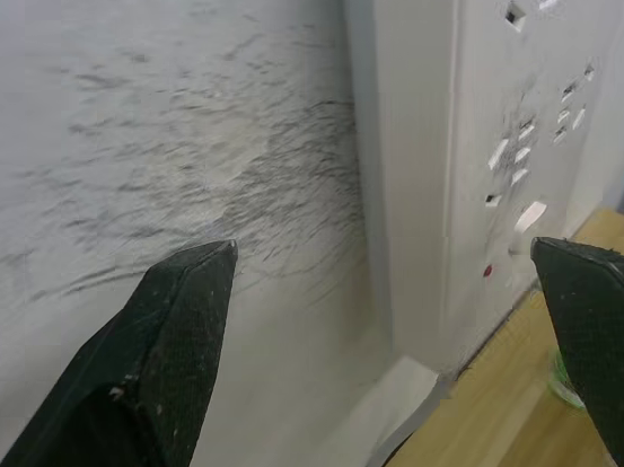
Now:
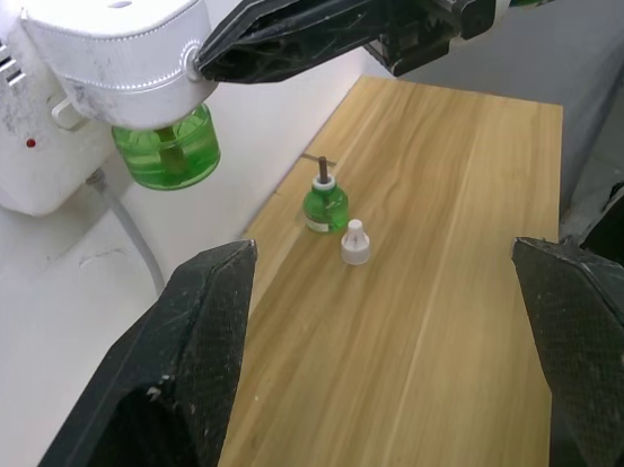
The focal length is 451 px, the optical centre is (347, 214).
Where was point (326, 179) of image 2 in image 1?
hidden
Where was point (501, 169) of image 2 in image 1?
out of view
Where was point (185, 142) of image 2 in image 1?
out of view
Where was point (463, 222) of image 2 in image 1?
out of view
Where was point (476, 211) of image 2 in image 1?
out of view
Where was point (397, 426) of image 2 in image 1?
out of view
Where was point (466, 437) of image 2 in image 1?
out of view
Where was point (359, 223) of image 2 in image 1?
out of view
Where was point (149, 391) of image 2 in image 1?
on the gripper
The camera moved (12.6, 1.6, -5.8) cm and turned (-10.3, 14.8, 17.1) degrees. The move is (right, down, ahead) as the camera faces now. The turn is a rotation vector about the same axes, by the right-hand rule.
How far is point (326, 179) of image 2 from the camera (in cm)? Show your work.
In image 1: hidden, so can't triangulate
Depth by eye ≈ 42.3 cm
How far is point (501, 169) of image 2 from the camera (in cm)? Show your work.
In image 1: out of view, so can't triangulate
Depth by eye ≈ 51.7 cm
